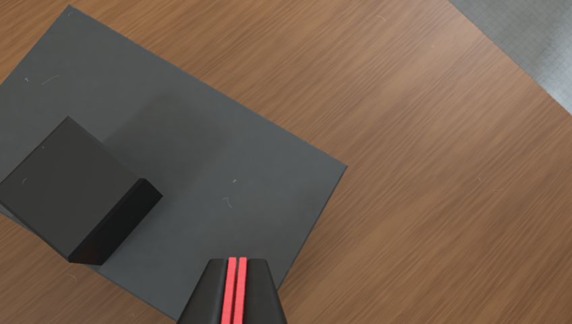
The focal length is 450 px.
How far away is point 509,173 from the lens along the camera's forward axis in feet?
0.893

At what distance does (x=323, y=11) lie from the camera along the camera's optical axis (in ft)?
0.952

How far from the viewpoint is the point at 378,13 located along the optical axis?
0.293 metres

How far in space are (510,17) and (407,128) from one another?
1.169m

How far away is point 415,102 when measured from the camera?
0.279 meters

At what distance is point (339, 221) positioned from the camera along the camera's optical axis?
0.257 metres

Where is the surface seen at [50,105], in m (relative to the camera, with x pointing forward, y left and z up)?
(0.179, 0.094, 0.022)

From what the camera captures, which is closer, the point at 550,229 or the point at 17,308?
the point at 17,308

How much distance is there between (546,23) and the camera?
1.242m

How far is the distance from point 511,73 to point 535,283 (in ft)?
0.427

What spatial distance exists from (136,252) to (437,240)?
169 mm

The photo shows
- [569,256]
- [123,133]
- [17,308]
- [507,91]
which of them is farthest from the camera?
[507,91]

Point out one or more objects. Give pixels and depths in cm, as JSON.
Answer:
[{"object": "block", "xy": [77, 195], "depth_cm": 13.8}, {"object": "box", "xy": [179, 148], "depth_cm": 17.9}]

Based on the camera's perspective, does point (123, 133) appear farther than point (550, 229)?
No

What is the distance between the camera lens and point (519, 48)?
1.215 metres

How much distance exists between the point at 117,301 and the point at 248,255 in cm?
10.6

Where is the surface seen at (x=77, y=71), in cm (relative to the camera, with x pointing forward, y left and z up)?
(18.3, 8.5, 3.7)

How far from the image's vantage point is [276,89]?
0.898ft
